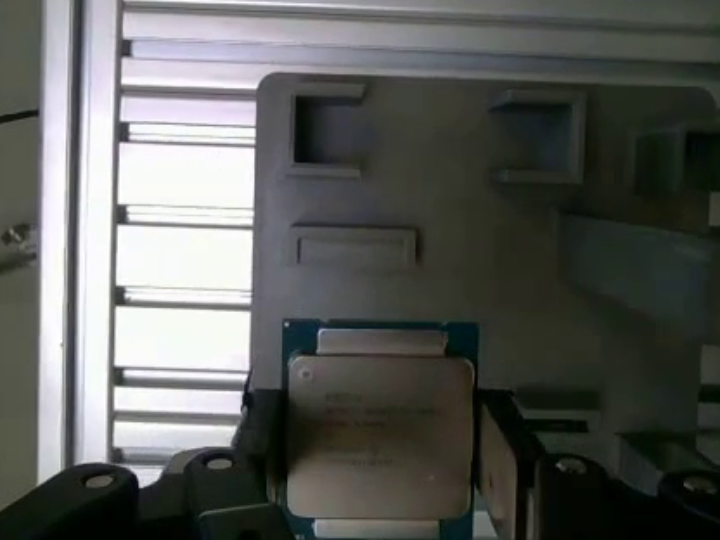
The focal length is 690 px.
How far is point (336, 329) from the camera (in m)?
0.160
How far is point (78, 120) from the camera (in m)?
0.332
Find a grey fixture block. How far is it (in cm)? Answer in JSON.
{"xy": [717, 291], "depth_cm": 18.7}
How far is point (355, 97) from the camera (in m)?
0.291
